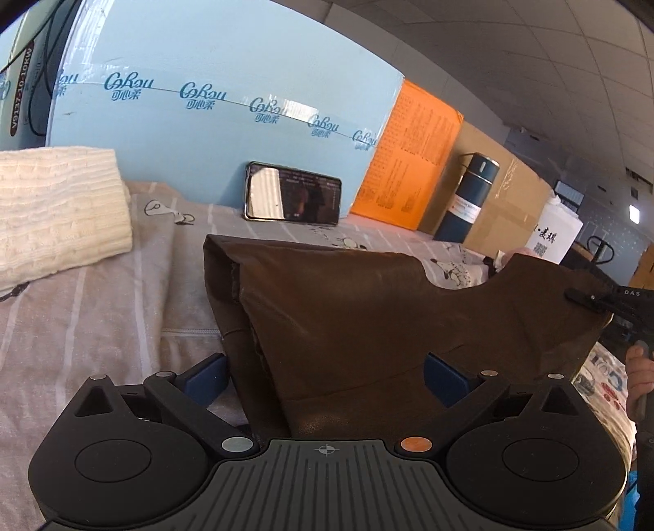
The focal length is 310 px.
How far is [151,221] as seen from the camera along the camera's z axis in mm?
238

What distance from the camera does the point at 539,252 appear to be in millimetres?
852

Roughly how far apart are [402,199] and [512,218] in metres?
0.37

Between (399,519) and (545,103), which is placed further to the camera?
(545,103)

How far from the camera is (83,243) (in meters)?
0.16

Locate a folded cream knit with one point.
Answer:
[57, 208]

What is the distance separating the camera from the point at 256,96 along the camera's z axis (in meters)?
0.30

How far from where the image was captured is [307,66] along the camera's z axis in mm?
314

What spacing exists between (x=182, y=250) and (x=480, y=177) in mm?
559

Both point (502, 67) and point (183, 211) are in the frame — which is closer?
point (183, 211)

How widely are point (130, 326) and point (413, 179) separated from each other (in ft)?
1.87

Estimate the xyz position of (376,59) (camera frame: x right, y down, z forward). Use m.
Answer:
(0.070, -0.327, 0.358)

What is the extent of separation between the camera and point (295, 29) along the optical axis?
272 mm

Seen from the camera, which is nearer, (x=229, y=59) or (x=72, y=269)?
(x=72, y=269)

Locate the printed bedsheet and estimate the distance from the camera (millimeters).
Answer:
(82, 311), 139 millimeters

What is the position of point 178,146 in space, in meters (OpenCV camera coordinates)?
(-0.168, -0.150, 0.286)

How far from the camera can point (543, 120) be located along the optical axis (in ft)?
11.33

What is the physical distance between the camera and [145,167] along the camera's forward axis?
276mm

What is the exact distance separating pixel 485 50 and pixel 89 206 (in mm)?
4084

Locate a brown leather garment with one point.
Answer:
[368, 319]

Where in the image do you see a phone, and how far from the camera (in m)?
[292,194], 0.399 m
